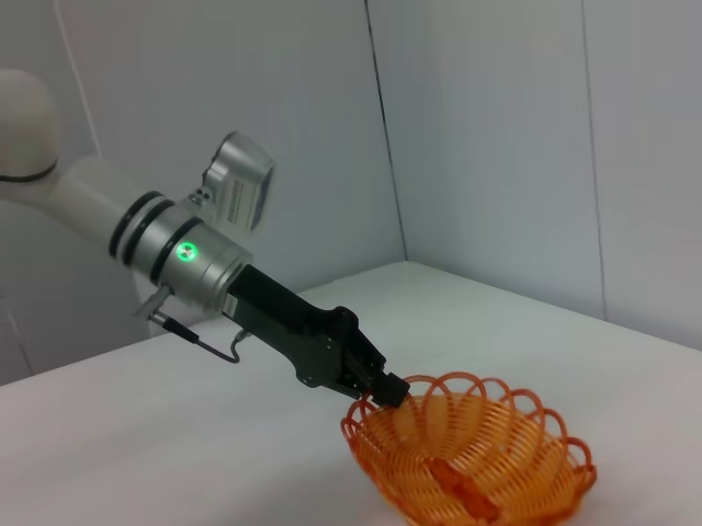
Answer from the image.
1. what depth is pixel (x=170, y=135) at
83.7 cm
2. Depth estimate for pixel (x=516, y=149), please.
71.7 cm
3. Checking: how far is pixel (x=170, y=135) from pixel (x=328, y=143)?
21.2 cm
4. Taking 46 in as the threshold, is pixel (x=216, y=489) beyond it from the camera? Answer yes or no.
no
